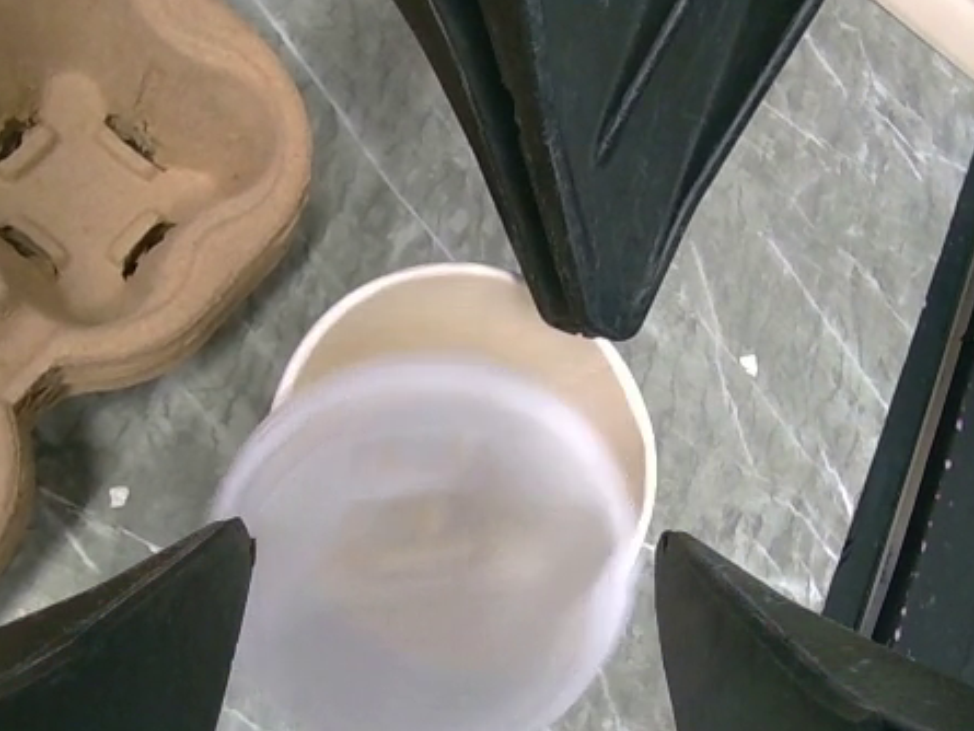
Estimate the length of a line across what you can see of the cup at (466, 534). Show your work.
Physical size ≈ 8.5 cm
Edge pixels: (265, 424), (624, 621)
Size in the image = √((624 − 265)² + (621 − 424)²) = 409 px
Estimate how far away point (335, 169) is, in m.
0.302
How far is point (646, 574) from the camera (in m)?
0.322
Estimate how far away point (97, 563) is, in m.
0.256
